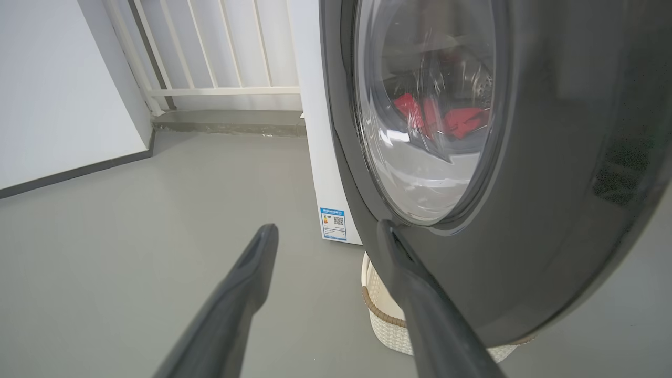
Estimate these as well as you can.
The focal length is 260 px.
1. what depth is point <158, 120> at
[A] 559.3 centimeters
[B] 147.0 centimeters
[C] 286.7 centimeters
[B] 147.0 centimeters
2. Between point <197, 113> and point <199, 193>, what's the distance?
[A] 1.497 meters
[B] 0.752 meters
[B] 0.752 meters
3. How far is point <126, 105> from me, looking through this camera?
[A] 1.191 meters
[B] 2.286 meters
[A] 1.191 meters
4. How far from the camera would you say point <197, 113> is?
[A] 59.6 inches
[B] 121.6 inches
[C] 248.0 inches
[A] 59.6 inches
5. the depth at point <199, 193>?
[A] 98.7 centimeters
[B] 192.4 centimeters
[A] 98.7 centimeters
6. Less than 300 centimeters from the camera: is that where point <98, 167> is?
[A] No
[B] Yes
[B] Yes
